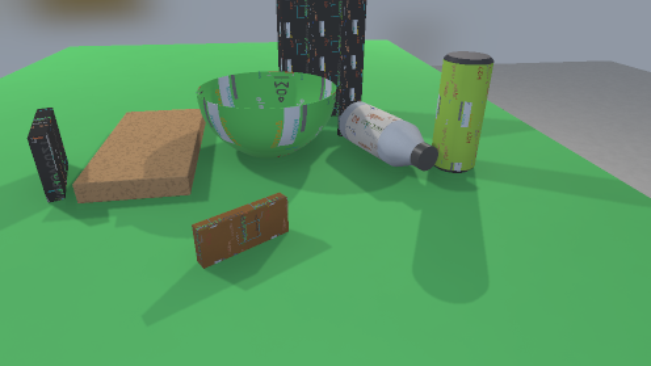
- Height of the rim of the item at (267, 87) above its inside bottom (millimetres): 73
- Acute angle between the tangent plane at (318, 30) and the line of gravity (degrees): 0
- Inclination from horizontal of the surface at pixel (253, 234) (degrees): 90
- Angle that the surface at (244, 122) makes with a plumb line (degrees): 9
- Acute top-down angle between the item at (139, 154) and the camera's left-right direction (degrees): 80
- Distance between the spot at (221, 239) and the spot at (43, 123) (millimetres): 251
